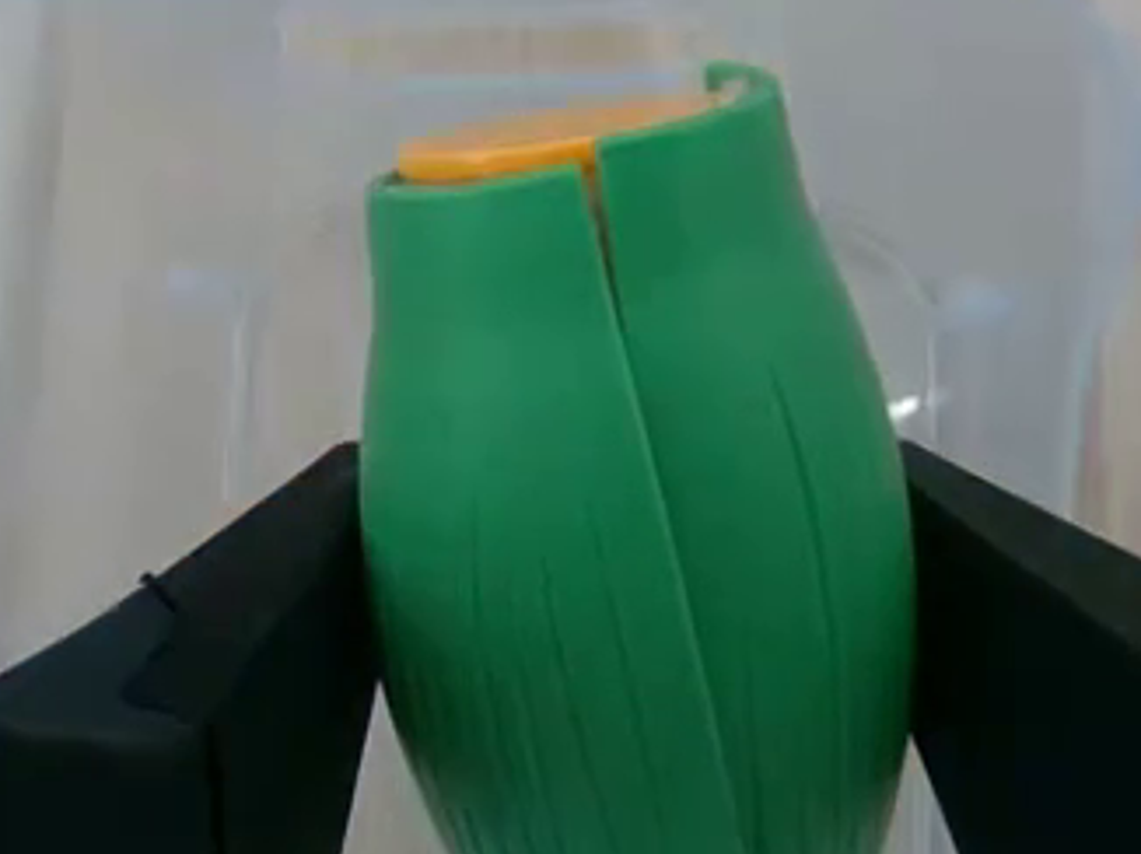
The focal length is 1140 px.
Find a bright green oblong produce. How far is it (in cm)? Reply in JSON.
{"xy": [638, 551], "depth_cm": 7.3}
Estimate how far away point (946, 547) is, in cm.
8.6
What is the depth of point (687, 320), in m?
0.074
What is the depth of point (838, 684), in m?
0.077
